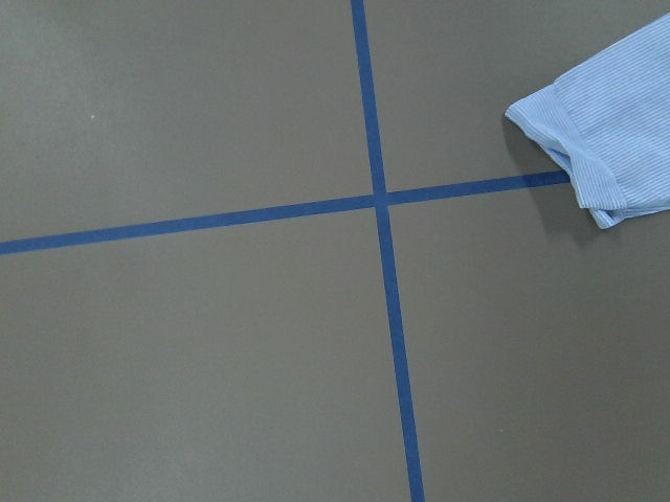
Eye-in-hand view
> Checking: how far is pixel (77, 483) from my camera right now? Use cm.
37.3 centimeters
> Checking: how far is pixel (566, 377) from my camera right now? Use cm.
35.9 centimeters
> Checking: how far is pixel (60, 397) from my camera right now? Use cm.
37.6 centimeters
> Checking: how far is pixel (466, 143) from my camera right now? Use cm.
36.7 centimeters
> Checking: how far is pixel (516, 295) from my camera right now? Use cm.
36.2 centimeters
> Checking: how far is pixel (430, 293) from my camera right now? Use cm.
36.5 centimeters
